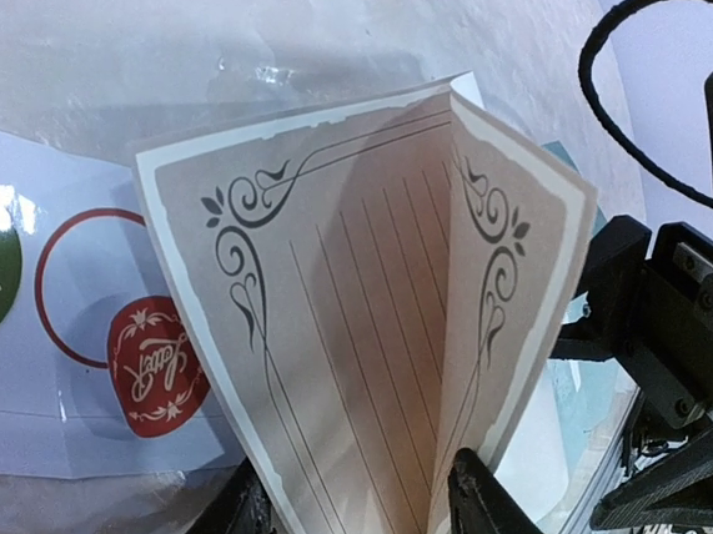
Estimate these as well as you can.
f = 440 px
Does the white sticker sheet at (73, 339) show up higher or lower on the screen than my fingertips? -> higher
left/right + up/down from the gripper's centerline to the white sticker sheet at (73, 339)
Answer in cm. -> 5.6 cm left, 3.9 cm up
